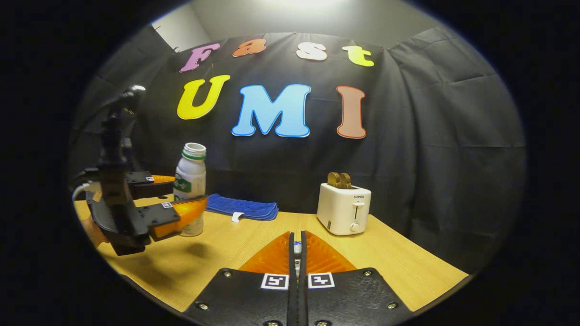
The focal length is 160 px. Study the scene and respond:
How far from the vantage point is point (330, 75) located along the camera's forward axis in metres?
0.69

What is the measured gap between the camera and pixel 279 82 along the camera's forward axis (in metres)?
0.69

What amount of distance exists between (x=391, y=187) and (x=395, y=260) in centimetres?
45.7

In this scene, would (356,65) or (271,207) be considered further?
(356,65)

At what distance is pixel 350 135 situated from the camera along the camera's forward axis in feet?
2.18

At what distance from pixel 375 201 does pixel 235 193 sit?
2.178ft

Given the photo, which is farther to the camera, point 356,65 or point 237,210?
point 356,65

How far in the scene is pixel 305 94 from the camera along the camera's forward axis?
676 mm

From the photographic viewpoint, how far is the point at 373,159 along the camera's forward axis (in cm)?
65.4

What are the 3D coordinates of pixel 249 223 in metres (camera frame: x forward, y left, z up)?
(0.492, 0.145, -0.242)

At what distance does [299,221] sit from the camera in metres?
0.54

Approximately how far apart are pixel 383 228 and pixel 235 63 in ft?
3.98

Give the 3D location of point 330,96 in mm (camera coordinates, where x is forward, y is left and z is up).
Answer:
(676, -197, 373)

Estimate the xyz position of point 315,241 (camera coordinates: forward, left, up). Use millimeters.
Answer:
(110, -21, -73)

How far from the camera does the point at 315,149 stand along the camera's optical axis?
2.167 feet

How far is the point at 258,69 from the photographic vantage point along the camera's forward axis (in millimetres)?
706

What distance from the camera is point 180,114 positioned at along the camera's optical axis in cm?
64.2

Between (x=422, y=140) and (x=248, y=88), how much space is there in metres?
0.89

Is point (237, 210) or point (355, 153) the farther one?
point (355, 153)

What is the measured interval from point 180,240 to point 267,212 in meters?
0.36

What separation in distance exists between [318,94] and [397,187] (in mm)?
628
